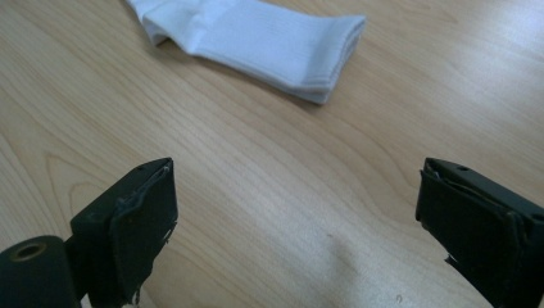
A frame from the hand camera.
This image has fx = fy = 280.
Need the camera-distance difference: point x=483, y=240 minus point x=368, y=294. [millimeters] -66 mm
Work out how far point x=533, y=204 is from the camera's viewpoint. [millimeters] 63 mm
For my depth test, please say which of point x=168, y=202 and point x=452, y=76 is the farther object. Point x=452, y=76
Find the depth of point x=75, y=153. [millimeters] 166 mm
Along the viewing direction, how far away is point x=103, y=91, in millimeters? 189 mm
